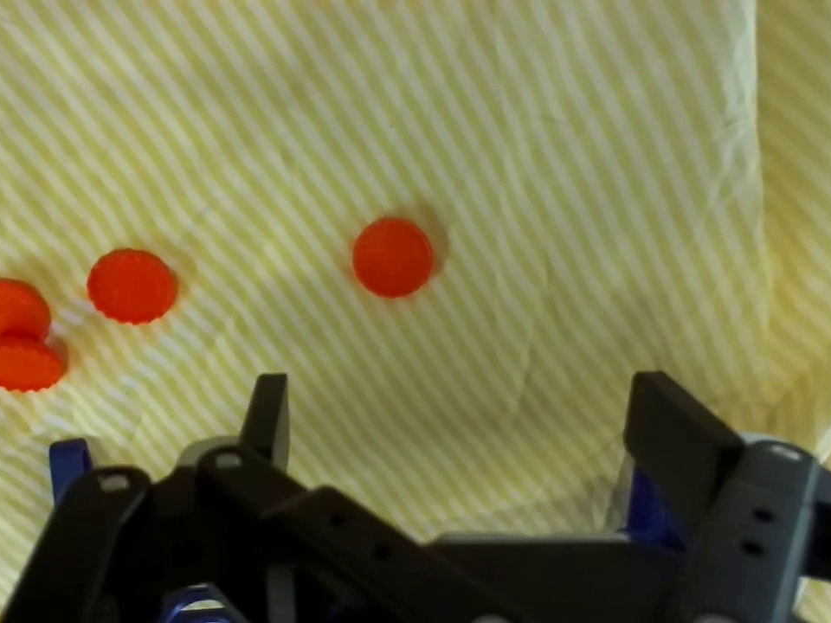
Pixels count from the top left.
the lone chip measured width (inches) = 1.3
